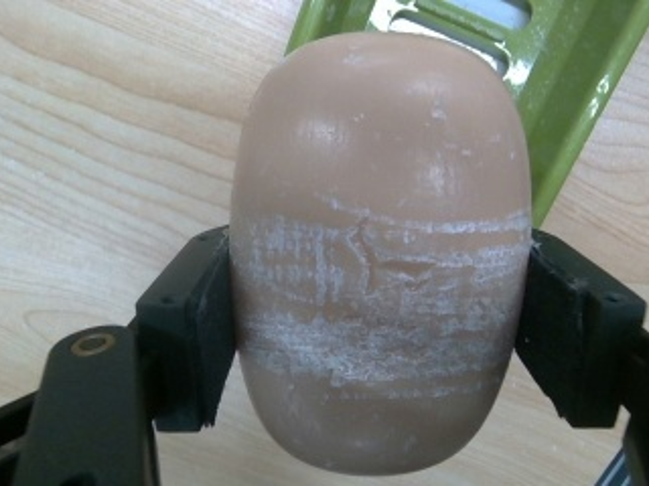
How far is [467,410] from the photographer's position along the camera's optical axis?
78 mm

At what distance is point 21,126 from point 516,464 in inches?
10.15

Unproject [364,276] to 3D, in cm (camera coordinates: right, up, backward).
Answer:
(0.6, -0.5, -6.9)

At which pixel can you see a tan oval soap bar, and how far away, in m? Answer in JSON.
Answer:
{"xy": [378, 252], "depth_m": 0.067}

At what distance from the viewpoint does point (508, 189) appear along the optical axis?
70 mm

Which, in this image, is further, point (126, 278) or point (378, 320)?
point (126, 278)

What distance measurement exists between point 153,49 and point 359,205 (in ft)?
0.44

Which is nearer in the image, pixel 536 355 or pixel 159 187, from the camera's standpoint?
pixel 536 355

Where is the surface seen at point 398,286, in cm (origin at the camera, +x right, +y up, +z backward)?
(1.2, -0.7, -7.0)

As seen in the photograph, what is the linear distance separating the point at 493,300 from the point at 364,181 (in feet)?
0.10

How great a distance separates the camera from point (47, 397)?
0.06 meters

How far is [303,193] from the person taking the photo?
6.6 centimetres

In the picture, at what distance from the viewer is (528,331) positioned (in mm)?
84

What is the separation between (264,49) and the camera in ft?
0.52

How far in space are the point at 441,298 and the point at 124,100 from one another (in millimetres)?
150

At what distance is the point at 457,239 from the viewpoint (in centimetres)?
6.8

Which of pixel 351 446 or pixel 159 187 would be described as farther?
pixel 159 187

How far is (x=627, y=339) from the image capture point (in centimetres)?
6.7

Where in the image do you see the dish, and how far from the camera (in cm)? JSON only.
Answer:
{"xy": [566, 92], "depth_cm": 14.4}
